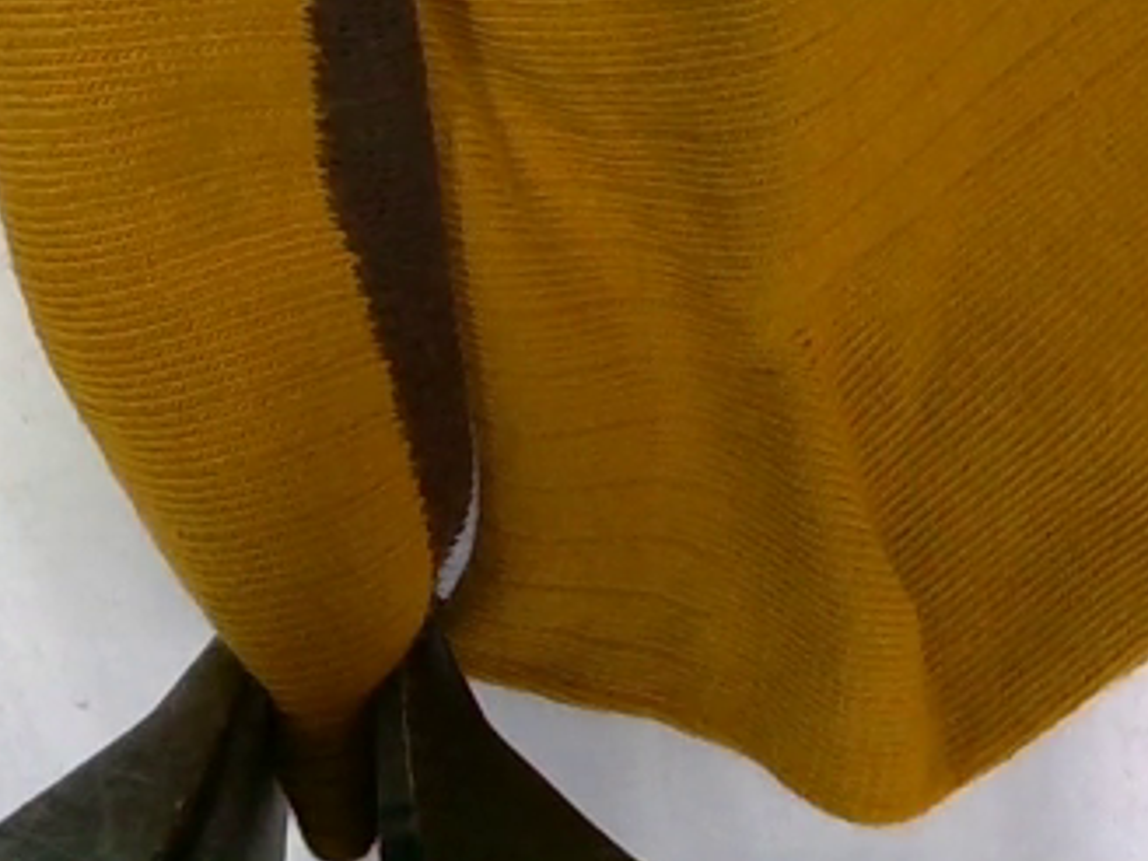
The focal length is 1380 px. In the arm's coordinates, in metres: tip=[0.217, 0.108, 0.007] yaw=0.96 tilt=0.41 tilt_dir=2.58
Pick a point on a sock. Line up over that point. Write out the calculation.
Sock: pixel (897, 236)
Where the gripper would land: (337, 615)
Gap right in the picture ≈ 0.052 m
Gap up in the picture ≈ 0.046 m
Picture right, in the arm's axes = (cos(yaw), sin(yaw)) = (cos(0.96), sin(0.96)) = (0.574, 0.819)
Picture up, in the arm's axes = (-sin(yaw), cos(yaw)) = (-0.819, 0.574)
Move = gap right × picture right + gap up × picture up = 0.052 × (0.574, 0.819) + 0.046 × (-0.819, 0.574) = (-0.008, 0.069) m
Target = tip + move = (0.217, 0.108) + (-0.008, 0.069) = (0.209, 0.177) m
Distance to move = √((-0.008)² + 0.069²) = 0.069 m
Lined up before moving (within 0.02 m)? 0.069 ≥ 0.02, so no
